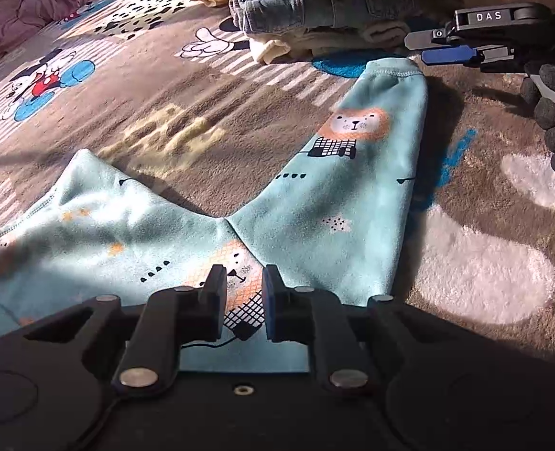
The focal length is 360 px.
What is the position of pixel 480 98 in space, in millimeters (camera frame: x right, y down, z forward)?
(216, -125, 313)

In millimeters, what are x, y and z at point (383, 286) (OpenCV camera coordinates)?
(66, 39, 215)

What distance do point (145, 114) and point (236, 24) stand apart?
0.235m

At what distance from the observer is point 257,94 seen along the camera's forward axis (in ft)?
1.225

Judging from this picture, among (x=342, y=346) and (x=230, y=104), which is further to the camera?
(x=230, y=104)

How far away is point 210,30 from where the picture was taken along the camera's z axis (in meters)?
0.512

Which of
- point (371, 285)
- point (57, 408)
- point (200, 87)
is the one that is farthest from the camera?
point (200, 87)

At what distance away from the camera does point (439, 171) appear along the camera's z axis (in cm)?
27.2

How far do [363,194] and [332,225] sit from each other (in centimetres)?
3.4

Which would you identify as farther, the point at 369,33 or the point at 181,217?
the point at 369,33

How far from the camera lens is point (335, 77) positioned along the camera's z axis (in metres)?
0.370

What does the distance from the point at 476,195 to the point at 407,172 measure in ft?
0.206

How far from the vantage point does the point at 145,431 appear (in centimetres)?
4.9

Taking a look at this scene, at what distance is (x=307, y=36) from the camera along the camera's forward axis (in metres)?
0.398

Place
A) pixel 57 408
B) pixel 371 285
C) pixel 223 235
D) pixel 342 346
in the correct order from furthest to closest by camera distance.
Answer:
pixel 223 235, pixel 371 285, pixel 342 346, pixel 57 408

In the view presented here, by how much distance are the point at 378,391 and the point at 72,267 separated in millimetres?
280

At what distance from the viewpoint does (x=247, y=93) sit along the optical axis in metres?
0.378

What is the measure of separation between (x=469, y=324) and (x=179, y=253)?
0.212 meters

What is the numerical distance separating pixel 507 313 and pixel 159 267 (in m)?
0.252

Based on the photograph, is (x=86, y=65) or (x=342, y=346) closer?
(x=342, y=346)

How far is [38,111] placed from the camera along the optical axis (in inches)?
18.84

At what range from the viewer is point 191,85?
0.413 meters

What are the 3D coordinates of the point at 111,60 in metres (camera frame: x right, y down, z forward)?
(-0.288, -0.287, 0.527)
